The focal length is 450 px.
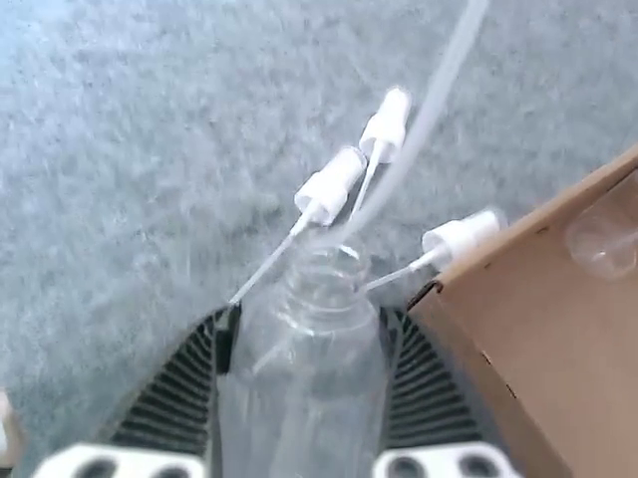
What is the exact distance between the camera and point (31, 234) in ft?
0.739

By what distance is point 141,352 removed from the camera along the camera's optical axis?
20.8cm

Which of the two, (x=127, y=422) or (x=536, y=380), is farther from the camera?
(x=536, y=380)

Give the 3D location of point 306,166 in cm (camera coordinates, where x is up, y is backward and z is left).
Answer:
(4.1, -25.5, 1.2)

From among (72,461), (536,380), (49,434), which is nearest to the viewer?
(72,461)

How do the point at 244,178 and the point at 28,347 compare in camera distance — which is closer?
the point at 28,347

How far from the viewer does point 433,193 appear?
25.8 centimetres

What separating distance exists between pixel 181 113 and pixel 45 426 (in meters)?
0.172

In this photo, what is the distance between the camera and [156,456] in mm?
76

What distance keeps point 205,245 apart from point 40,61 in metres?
0.157

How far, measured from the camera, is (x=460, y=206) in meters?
0.257

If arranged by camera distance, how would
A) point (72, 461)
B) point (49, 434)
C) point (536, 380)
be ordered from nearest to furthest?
point (72, 461) → point (49, 434) → point (536, 380)

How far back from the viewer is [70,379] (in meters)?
0.201

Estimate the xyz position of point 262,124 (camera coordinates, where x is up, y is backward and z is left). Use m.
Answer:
(0.067, -0.262, 0.038)

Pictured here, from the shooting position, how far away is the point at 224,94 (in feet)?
0.880

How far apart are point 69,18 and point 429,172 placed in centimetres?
24.2

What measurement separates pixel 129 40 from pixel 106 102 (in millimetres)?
48

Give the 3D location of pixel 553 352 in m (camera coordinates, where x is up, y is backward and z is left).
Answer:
(-0.059, -0.237, -0.118)

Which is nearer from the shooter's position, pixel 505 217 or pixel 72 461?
pixel 72 461

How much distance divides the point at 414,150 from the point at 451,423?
204mm

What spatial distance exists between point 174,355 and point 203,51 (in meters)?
0.232

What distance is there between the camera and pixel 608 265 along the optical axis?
0.833 ft

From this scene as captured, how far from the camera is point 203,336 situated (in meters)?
0.109
